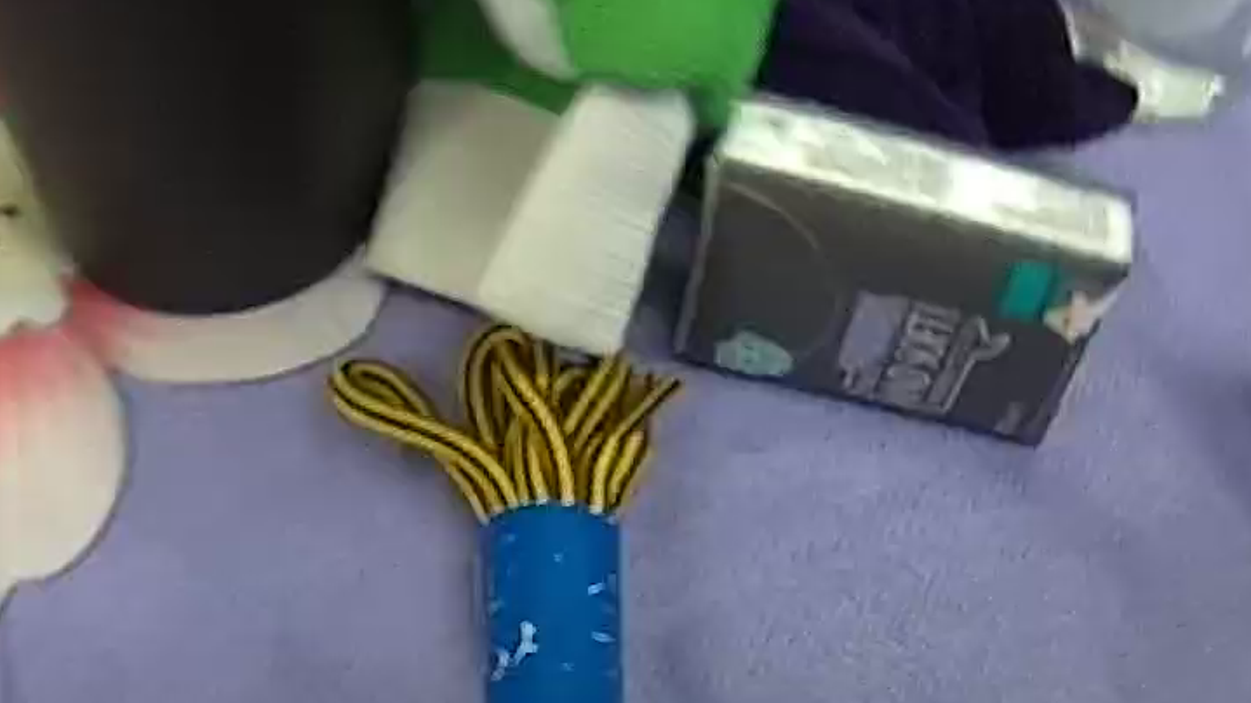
Camera directions only: what left/right, up/down and forward/back move takes the purple knitted cloth at (914, 21) to the small grey box at (895, 281)? (Unit: cm) 0.9 centimetres left; 4.7 centimetres down; 1.8 centimetres back.
Is the small grey box at (895, 281) too wide to fit between gripper fingers opened all the way to 9 centimetres? Reply YES or NO. NO.
